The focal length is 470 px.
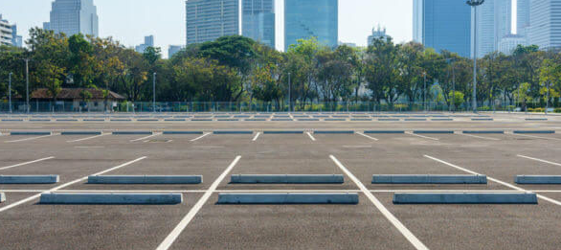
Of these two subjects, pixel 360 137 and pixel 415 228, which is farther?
pixel 360 137

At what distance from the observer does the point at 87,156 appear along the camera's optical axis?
14.6 m

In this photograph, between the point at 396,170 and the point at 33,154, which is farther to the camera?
the point at 33,154

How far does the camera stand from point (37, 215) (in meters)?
7.16

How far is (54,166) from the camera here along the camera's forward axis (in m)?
12.5

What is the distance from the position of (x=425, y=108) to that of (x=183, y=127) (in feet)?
177

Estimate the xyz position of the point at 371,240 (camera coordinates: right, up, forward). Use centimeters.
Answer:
(113, -142, 594)

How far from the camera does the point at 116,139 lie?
2114 centimetres

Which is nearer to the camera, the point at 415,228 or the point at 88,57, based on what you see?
the point at 415,228

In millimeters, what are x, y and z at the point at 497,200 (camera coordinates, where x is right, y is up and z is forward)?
(3557, -1234, 7869)

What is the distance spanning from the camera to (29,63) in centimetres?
7365

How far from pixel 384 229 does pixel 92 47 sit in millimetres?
76856

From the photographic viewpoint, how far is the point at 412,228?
6497 millimetres

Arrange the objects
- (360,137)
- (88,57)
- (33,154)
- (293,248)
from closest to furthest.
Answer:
(293,248) < (33,154) < (360,137) < (88,57)

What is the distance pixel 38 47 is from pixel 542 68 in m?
79.8

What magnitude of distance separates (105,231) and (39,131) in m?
22.7

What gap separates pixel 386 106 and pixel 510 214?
6892 cm

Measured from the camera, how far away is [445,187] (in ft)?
30.8

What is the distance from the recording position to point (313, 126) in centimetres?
3118

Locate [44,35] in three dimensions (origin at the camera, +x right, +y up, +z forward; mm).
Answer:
(-37804, 14287, 75356)

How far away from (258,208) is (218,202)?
78 cm

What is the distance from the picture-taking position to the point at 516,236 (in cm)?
612

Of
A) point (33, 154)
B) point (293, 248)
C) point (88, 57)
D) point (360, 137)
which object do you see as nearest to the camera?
point (293, 248)
